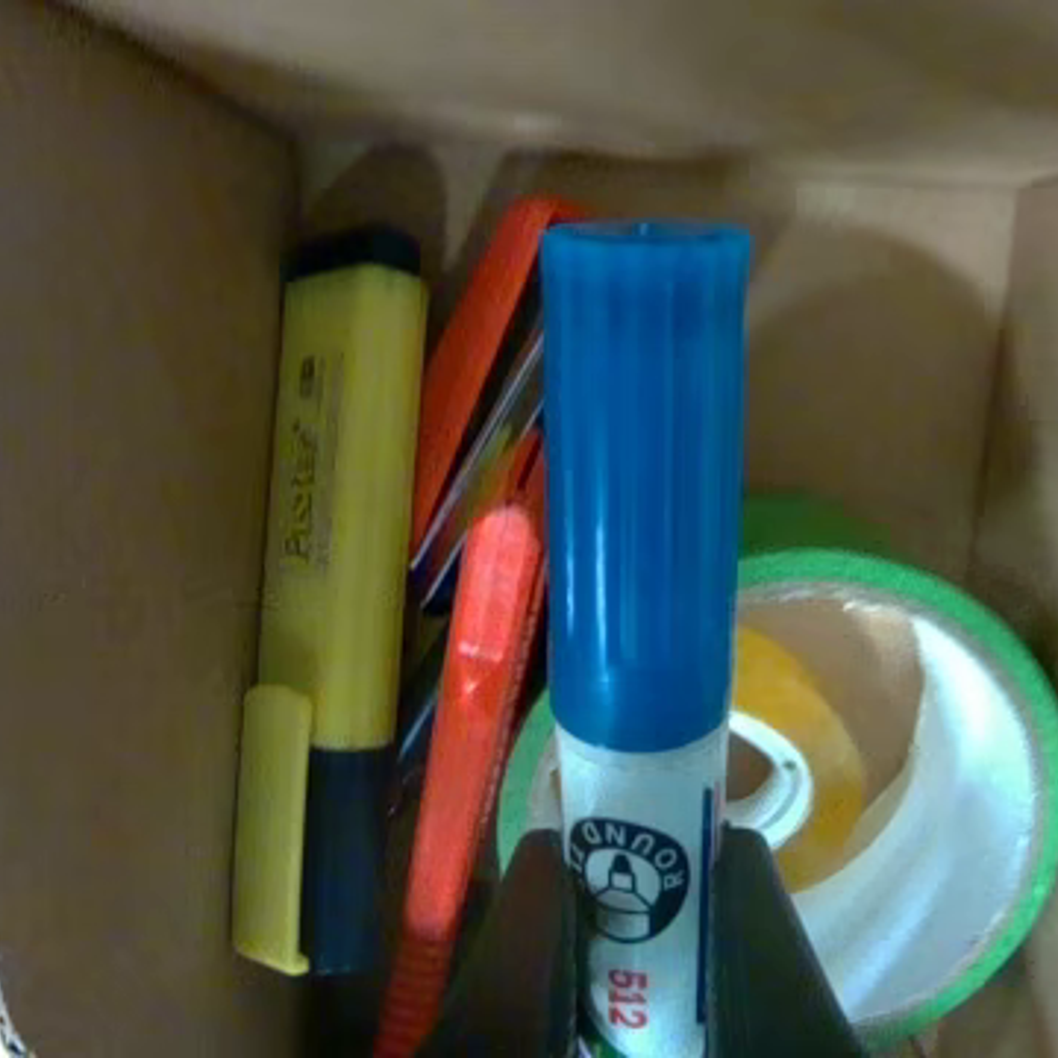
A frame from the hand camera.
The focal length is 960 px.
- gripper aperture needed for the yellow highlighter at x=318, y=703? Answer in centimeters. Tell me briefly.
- Measured across, the yellow highlighter at x=318, y=703 comes to 2.2 cm.
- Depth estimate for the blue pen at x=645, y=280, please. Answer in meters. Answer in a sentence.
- The distance from the camera to the blue pen at x=645, y=280 is 0.068 m.
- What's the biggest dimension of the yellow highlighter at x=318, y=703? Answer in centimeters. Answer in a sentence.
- End to end, the yellow highlighter at x=318, y=703 spans about 11.5 cm.
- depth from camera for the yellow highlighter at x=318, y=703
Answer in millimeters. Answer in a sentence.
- The range from the camera to the yellow highlighter at x=318, y=703 is 145 mm.
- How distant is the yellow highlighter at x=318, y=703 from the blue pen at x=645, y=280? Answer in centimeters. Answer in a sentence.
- The vector from the blue pen at x=645, y=280 to the yellow highlighter at x=318, y=703 has a length of 10.2 cm.
